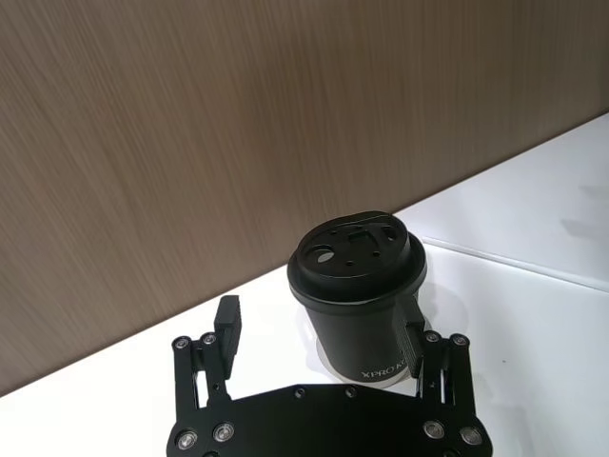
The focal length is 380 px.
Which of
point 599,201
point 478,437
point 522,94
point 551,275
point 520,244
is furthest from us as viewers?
point 522,94

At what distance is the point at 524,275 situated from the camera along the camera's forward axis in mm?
324

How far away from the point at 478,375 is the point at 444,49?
1.141 feet

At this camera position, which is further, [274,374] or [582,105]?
[582,105]

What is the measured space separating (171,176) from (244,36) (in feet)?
0.448

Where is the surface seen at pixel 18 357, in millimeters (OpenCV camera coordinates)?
(-255, 113, 331)

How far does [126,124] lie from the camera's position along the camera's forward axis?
0.303 meters

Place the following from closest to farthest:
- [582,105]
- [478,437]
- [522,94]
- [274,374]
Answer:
[478,437]
[274,374]
[522,94]
[582,105]

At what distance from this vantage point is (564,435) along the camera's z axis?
0.208m

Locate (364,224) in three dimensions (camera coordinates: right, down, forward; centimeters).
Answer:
(3.9, -0.4, 23.7)

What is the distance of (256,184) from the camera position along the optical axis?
1.232ft

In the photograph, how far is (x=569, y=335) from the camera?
0.265 meters

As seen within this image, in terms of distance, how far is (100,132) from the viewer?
0.974 feet

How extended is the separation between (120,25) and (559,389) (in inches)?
15.48

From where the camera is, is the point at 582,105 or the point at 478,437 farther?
the point at 582,105

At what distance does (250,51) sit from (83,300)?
10.61 inches

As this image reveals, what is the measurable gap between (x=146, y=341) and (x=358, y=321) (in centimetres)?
24.1

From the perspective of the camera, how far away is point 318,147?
1.285ft

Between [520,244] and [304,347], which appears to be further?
[520,244]

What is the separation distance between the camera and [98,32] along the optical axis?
273mm

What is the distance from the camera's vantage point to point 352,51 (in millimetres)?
370

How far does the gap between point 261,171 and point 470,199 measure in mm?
259

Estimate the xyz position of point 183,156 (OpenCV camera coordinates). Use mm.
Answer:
(-107, -66, 333)
